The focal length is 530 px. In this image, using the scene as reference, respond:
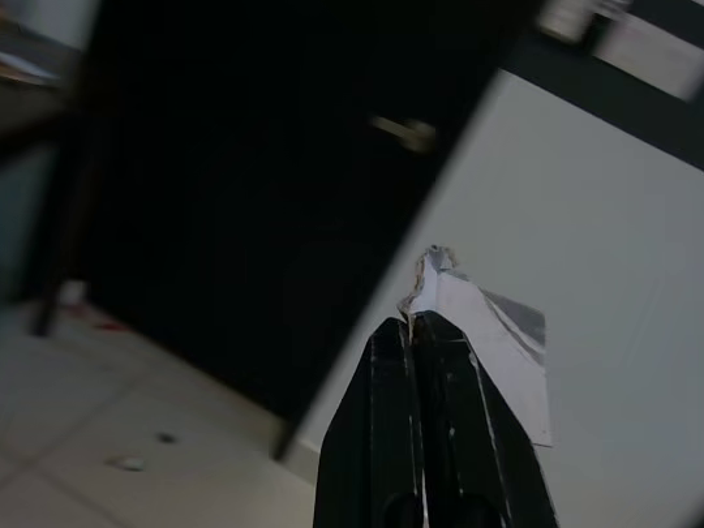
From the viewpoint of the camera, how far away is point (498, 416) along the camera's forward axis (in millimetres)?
76

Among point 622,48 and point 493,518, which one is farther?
point 622,48

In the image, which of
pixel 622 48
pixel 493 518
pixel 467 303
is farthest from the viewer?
pixel 622 48

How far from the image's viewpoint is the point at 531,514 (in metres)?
0.065

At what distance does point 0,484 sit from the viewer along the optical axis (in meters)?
0.928

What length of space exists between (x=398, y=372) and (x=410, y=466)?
0.019 meters

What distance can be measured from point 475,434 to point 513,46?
975 mm

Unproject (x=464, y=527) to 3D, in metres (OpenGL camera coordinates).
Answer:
(0.014, -0.034, -0.067)

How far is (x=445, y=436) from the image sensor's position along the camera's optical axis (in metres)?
0.073

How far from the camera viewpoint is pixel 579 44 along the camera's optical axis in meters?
0.941

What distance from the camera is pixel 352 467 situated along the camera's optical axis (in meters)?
0.071

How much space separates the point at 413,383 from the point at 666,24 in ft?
3.506

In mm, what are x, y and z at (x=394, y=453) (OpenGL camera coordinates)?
(6, -25, -71)

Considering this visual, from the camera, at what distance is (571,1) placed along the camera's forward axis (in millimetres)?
925

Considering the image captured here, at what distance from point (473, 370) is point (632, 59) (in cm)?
104.2

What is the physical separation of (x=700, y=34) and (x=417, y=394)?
108.1 cm

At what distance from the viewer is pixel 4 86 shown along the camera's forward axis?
869 mm

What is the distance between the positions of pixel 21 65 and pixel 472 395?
1.101m

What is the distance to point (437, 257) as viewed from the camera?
0.506ft

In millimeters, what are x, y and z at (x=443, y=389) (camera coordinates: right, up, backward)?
(14, -19, -79)

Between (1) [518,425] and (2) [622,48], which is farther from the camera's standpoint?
(2) [622,48]

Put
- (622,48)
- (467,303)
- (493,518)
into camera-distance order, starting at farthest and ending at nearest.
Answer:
1. (622,48)
2. (467,303)
3. (493,518)
